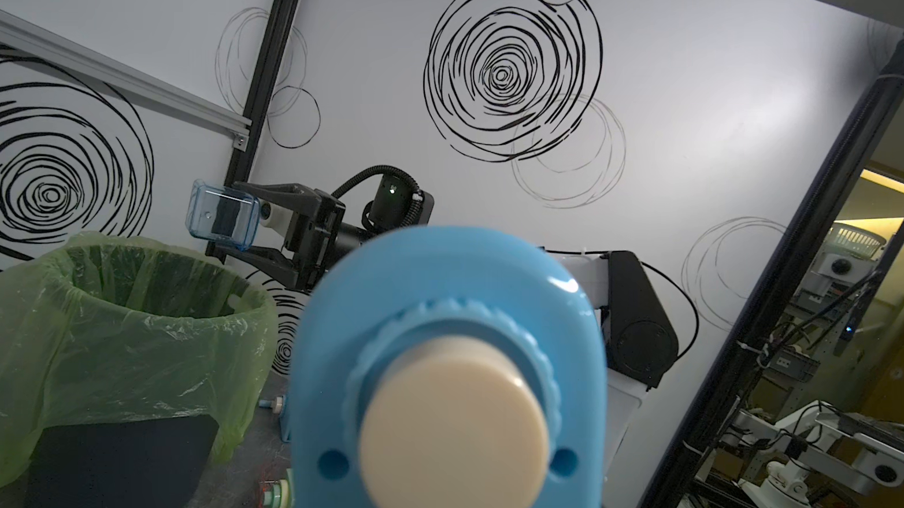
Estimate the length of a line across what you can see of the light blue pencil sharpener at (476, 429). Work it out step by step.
Real size ≈ 5.6 cm
Edges: (291, 429), (603, 429)
Apparent size = 603 - 291 = 312 px
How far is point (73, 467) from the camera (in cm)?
35.3
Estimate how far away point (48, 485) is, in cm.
36.6
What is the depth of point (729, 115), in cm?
65.9
